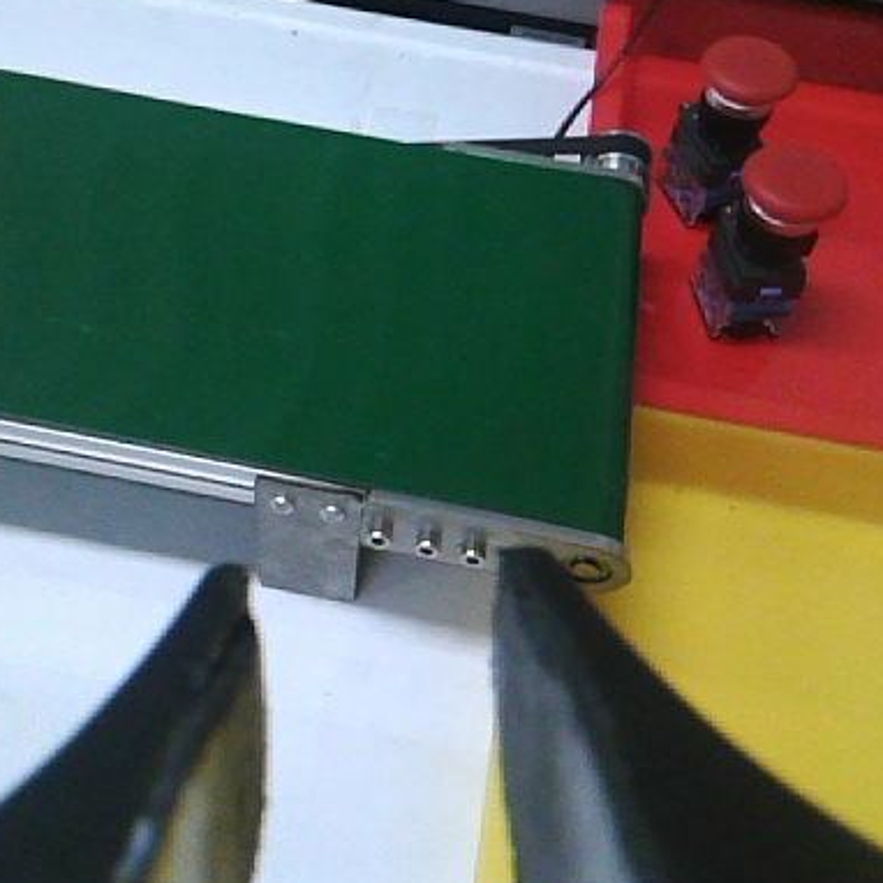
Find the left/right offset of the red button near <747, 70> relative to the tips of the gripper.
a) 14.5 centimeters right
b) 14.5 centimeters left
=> a)
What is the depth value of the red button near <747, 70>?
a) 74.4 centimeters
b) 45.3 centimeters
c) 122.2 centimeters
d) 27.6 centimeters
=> b)
